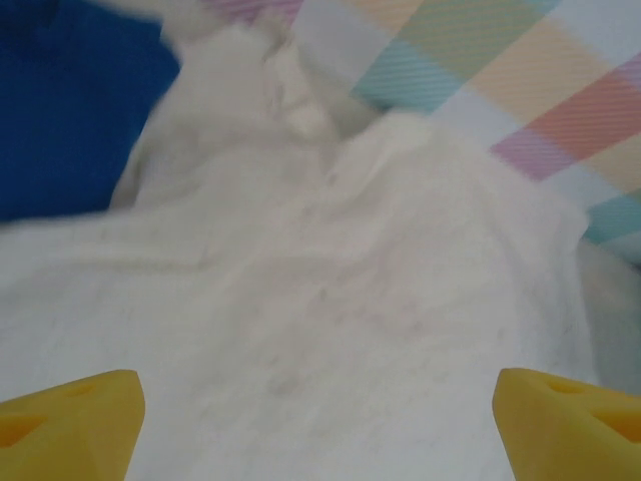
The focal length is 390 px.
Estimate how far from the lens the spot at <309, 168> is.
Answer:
36.4 centimeters, roughly.
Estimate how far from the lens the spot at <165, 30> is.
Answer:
34.1 centimeters, roughly.
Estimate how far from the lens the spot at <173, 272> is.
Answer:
28.4 centimeters, roughly.
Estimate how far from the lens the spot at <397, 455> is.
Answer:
31.7 centimeters, roughly.
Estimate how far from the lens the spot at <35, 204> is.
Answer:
23.5 centimeters, roughly.
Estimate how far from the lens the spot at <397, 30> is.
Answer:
35.7 centimeters, roughly.
